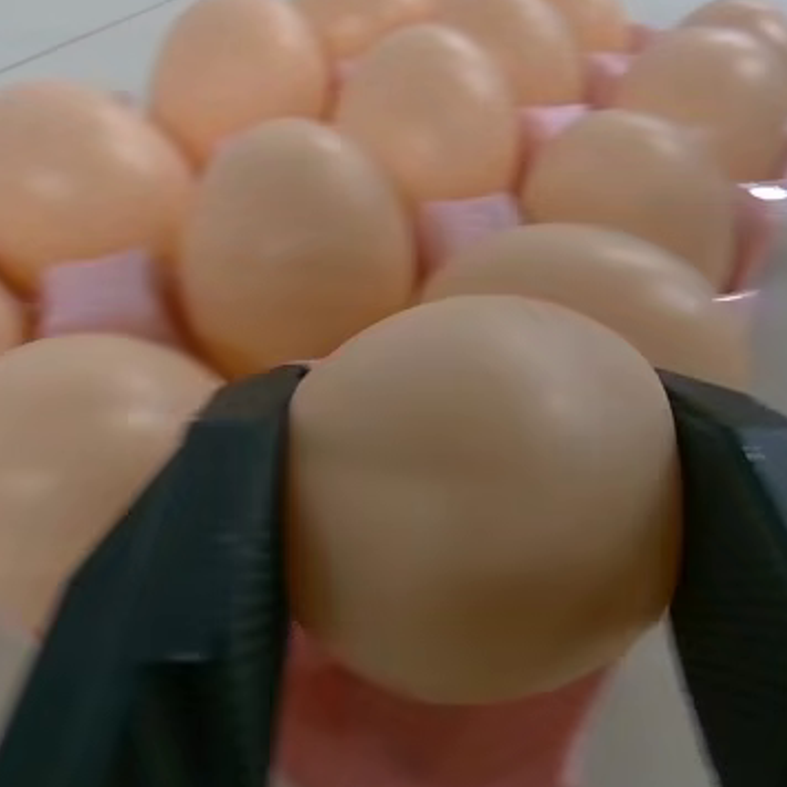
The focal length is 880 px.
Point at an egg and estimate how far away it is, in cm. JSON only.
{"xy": [483, 525], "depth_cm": 7.6}
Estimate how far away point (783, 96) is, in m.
0.197
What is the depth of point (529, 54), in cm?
20.5
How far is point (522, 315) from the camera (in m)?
0.089
